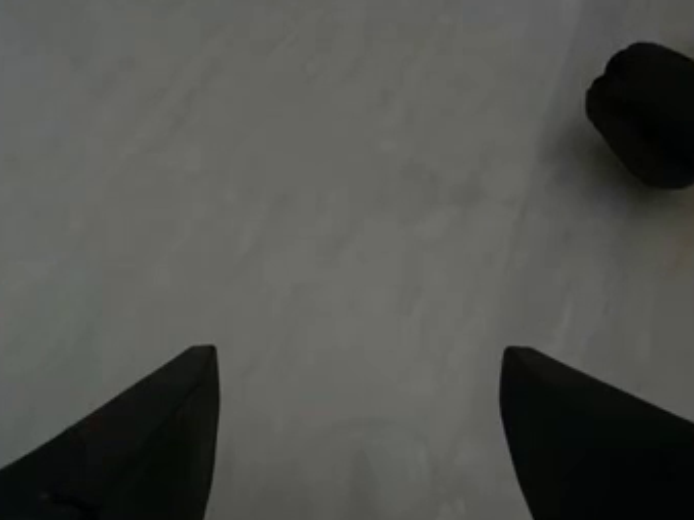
Depth to point [265, 381], please.
0.184m
what is distance of point [7, 289] to the camera
0.182m
Do you think point [248, 469] or point [185, 480] is closer to the camera?
point [185, 480]
